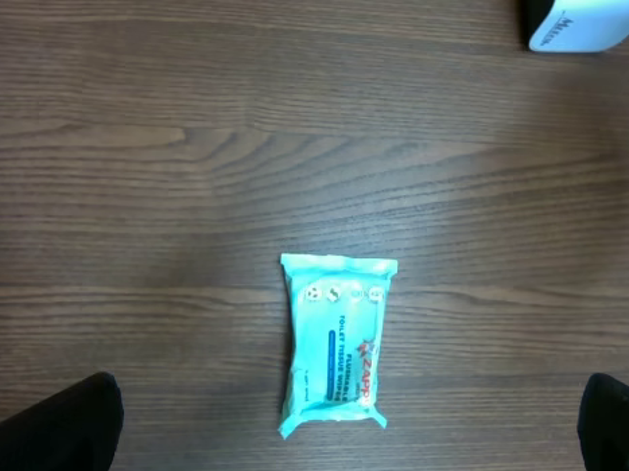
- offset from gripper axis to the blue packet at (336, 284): left: 1 centimetre, down: 10 centimetres
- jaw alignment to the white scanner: right: 19 centimetres, up: 8 centimetres
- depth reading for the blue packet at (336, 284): 32 centimetres
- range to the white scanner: 35 centimetres
